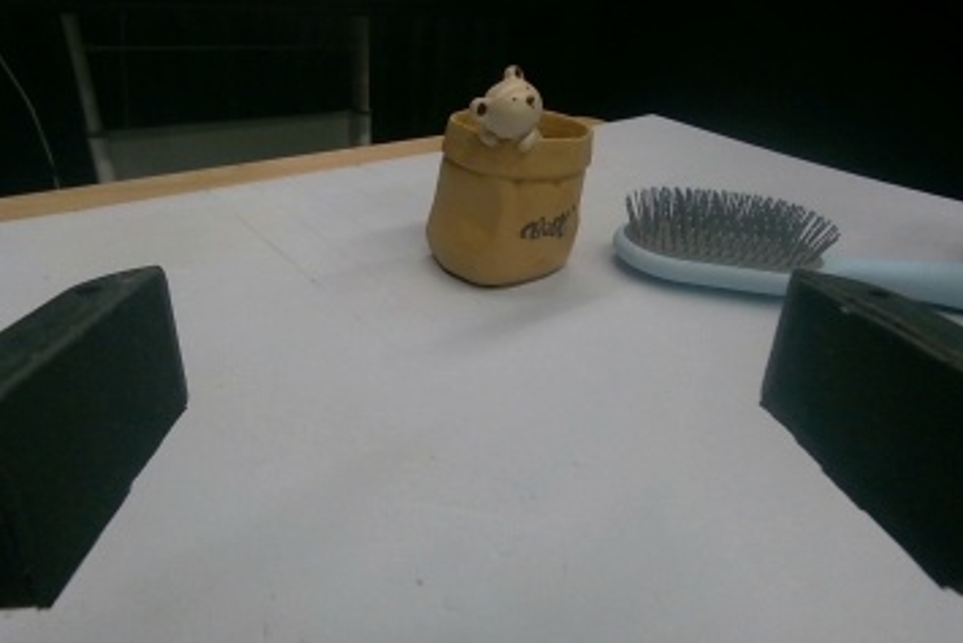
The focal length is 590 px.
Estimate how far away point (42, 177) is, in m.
1.458
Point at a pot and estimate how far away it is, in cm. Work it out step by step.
Location: (508, 199)
Opposite edges: (437, 184), (578, 211)
Size in the image = sqrt((578 - 437)^2 + (211 - 184)^2) = 144 px
True size: about 7.6 cm
Distance = focal length * true size / size in the image = 590 * 7.6 / 144 = 31.1 cm
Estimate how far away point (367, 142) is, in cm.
184.2
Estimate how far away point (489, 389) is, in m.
0.239
